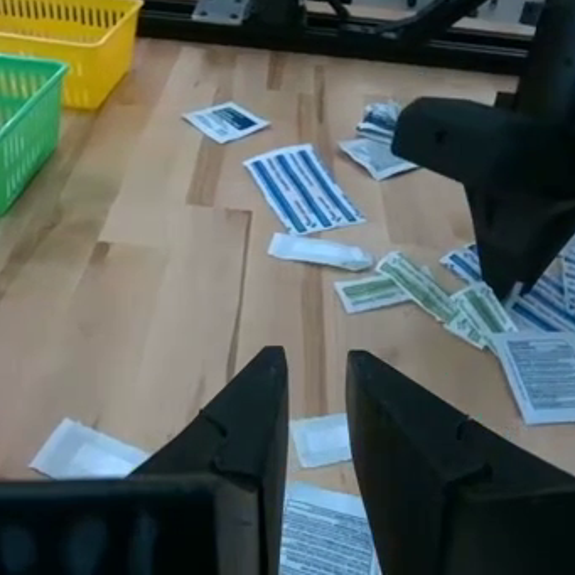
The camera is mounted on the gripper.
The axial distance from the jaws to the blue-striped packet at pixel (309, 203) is 0.26 meters.
